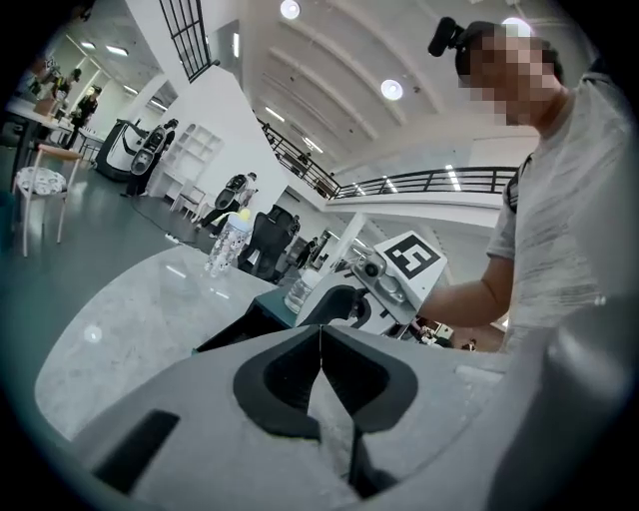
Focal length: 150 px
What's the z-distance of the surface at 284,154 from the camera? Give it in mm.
approximately 4772 millimetres
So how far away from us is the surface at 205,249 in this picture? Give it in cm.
approximately 234.5 centimetres
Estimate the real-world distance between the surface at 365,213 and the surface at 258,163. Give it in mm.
approximately 2927 millimetres
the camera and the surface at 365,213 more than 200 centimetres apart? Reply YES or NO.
YES
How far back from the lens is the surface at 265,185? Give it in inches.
approximately 135.7 inches
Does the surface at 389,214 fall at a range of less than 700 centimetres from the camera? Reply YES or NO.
YES
